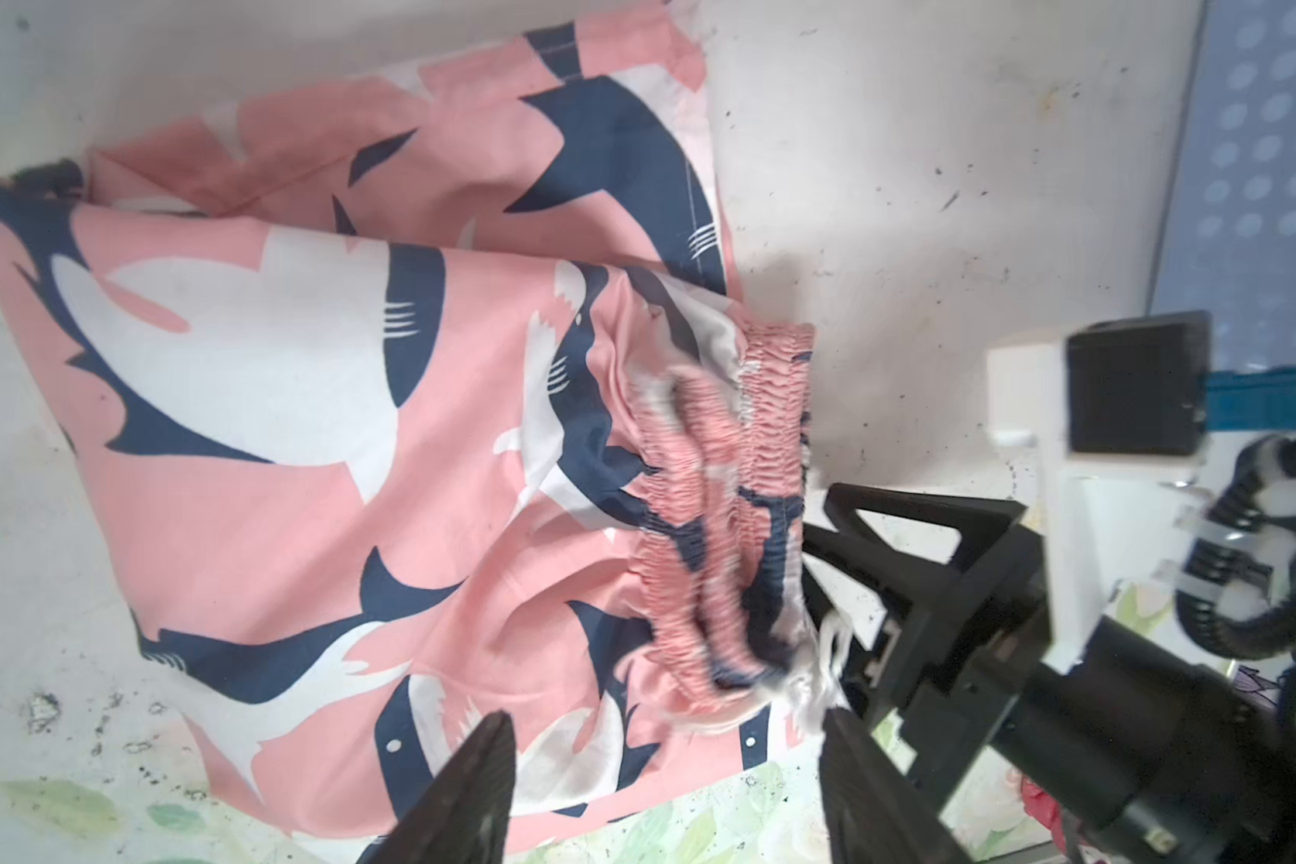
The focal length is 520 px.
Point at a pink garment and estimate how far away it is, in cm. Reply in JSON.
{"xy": [444, 469], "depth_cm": 16.2}
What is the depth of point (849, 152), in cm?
22.0
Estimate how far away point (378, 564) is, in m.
0.166
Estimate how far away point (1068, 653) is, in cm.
15.5
